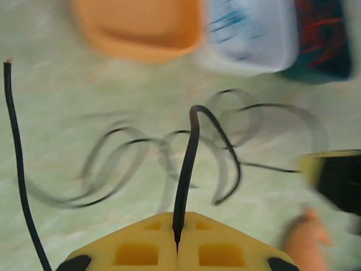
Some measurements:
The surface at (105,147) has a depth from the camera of 34.9 centimeters.
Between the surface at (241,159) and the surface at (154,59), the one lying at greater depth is the surface at (241,159).
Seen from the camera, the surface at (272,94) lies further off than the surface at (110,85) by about 13.1 centimeters.
